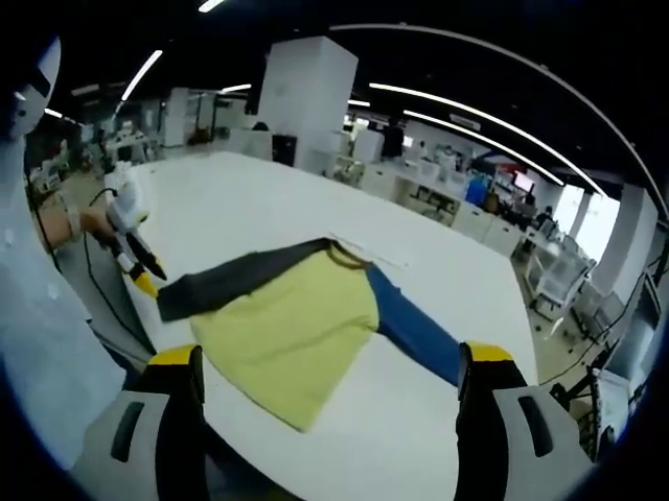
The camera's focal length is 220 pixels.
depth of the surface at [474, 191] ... 2.006 m
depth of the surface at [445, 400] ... 0.273 m
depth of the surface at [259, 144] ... 2.030 m
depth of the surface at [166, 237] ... 0.503 m
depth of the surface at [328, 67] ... 2.367 m
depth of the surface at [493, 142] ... 4.811 m
